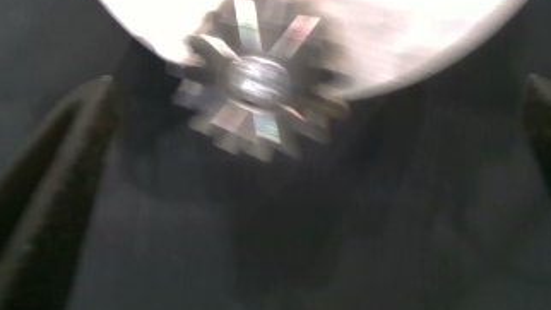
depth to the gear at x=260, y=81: 4.9 in.
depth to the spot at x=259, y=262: 8.0 in.
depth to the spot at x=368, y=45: 6.1 in.
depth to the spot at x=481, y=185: 7.2 in.
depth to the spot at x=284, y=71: 5.0 in.
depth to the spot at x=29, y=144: 3.9 in.
